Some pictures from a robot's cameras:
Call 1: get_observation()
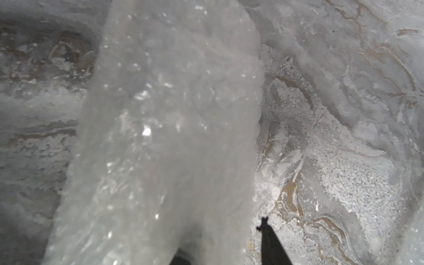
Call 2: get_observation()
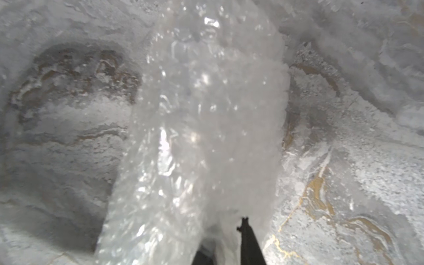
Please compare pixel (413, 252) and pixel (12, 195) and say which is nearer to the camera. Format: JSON {"value": "pixel (413, 252)"}
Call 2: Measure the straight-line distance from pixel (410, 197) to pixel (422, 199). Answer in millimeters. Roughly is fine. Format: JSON {"value_mm": 8}
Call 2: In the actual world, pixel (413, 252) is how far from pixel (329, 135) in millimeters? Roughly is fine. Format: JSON {"value_mm": 97}
